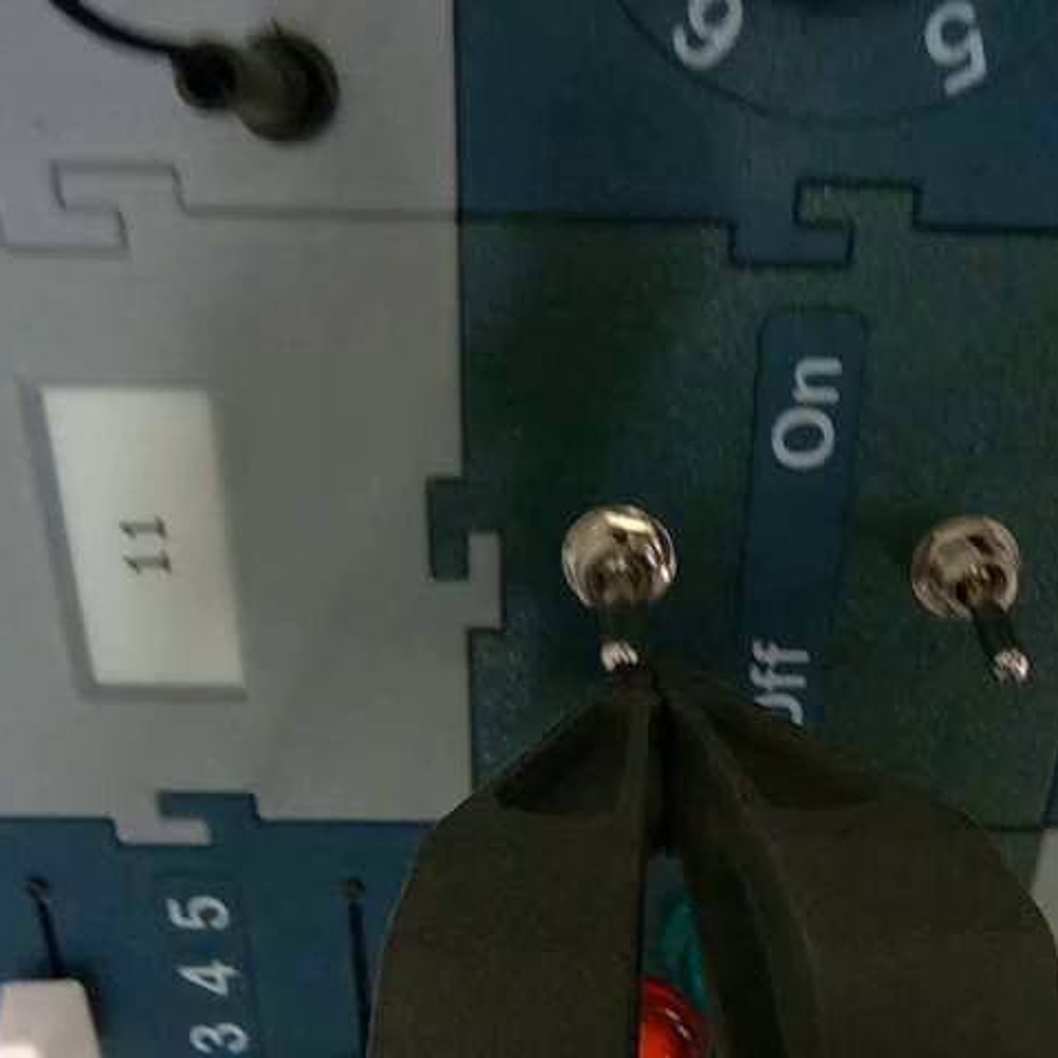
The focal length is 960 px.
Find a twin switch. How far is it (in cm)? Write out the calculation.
Position in the image: (964, 574)
Edges: (919, 605), (1016, 597)
Span in pixels = √((1016 - 919)² + (605 - 597)²) = 97 px
Actual span ≈ 1.4 cm
Depth = focal length · actual span / span in pixels = 960 · 1.4 / 97 = 13.9 cm
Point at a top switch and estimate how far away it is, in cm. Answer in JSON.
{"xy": [618, 560], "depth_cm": 14.8}
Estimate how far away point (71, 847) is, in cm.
16.7
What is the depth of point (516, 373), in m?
0.139
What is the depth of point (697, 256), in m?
0.133
